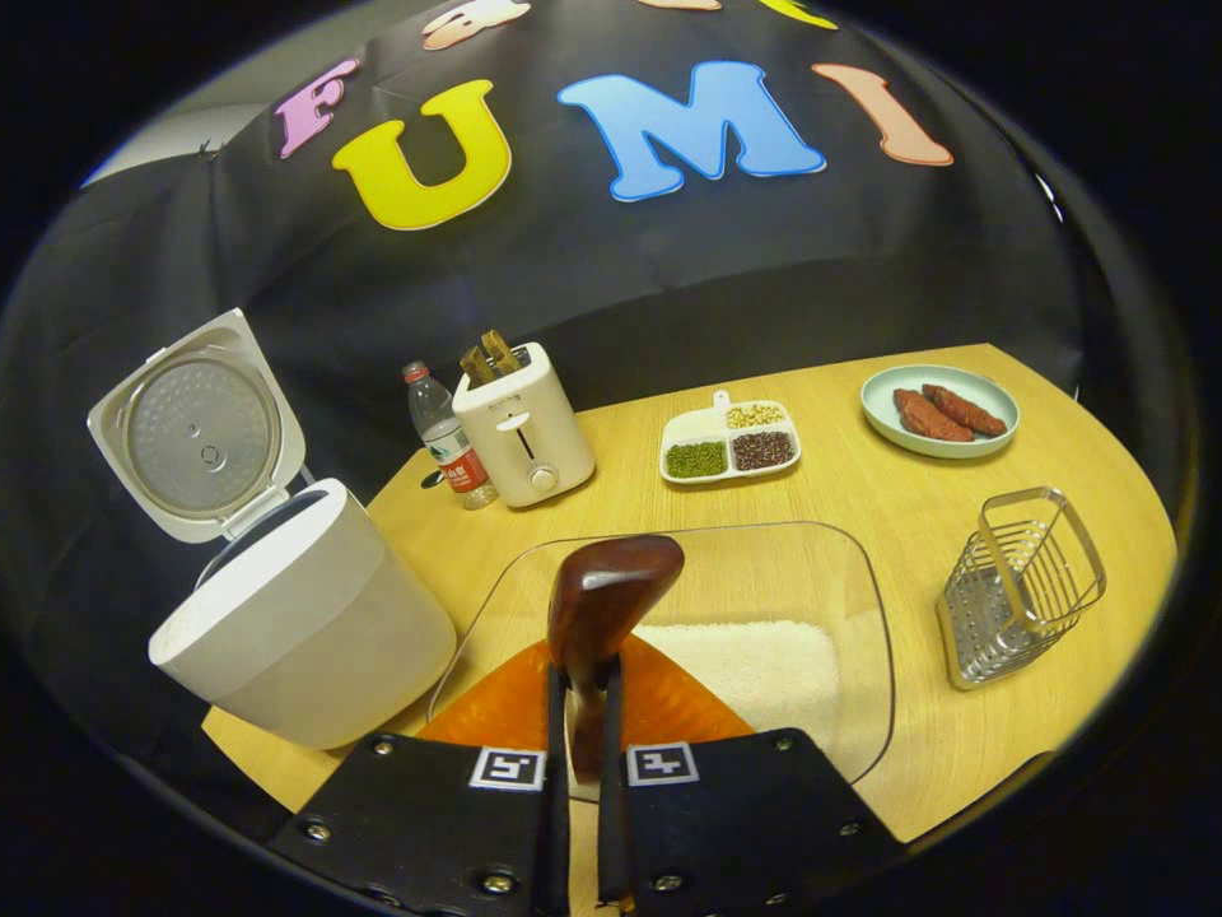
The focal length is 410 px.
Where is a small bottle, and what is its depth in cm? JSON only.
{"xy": [439, 431], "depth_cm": 47.2}
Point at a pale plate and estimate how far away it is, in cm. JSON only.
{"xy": [903, 377], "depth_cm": 38.9}
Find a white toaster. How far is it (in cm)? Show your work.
Pixel: (512, 412)
Edges: (476, 451), (570, 404)
Size in pixels = √((570 - 476)² + (451 - 404)²) = 105 px
True size ≈ 11.9 cm
Distance from the camera = focal length · true size / size in pixels = 410 · 11.9 / 105 = 46.5 cm
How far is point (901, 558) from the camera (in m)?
0.24
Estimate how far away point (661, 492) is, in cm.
43.2
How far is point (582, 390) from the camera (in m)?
0.67
